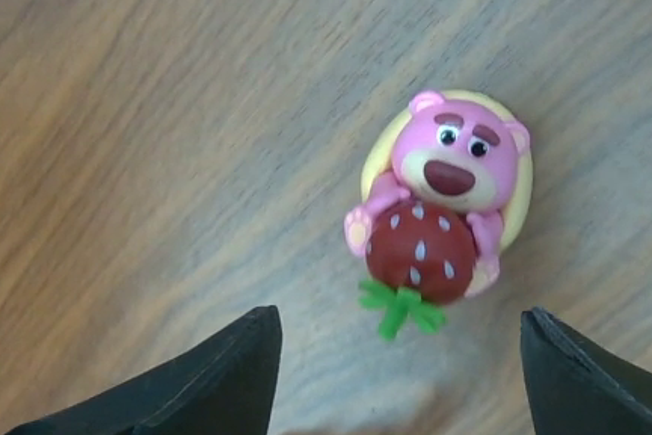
<question>if the hand moves 1.4 cm straight ahead, does it still fall short of the round plastic toy located at (445, 178)</question>
<answer>Yes</answer>
<question>distance left right from fingers to the round plastic toy located at (445, 178)? Reply in plain English.</question>
<answer>About 1.3 cm right, I think.</answer>
